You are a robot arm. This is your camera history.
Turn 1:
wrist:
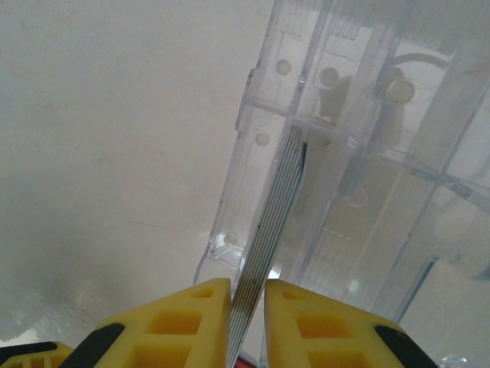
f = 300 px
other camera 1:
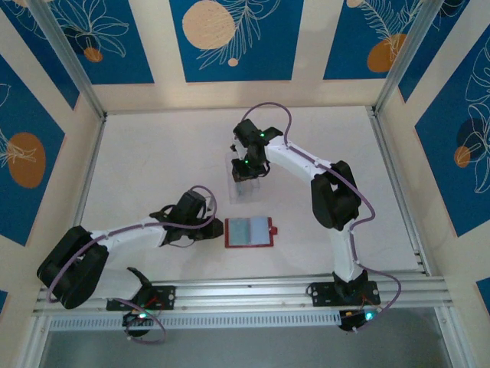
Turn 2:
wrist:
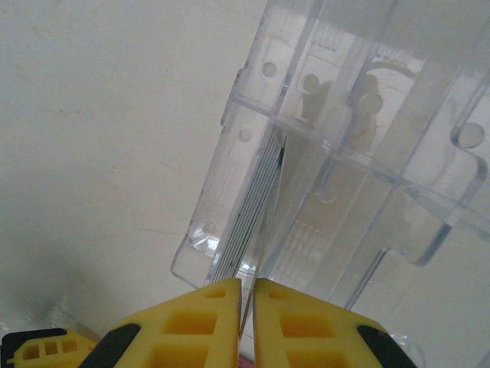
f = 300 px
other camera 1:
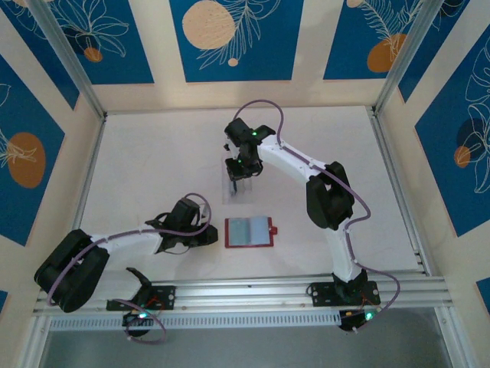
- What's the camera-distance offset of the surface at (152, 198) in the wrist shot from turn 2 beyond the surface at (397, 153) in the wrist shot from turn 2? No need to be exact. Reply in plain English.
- It's 2 inches deeper.
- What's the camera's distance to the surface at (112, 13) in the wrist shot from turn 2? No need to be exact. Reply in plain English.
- Depth: 7 inches.
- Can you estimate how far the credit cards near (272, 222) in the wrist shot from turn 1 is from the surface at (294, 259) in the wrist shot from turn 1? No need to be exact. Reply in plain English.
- ~3 inches
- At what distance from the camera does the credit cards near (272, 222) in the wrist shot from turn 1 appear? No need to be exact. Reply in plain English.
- Close to 3 inches.
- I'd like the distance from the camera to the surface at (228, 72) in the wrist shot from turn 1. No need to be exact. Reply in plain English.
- Maybe 6 inches.
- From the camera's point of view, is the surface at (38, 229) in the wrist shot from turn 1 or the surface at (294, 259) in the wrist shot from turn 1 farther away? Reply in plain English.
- My answer is the surface at (38, 229) in the wrist shot from turn 1.
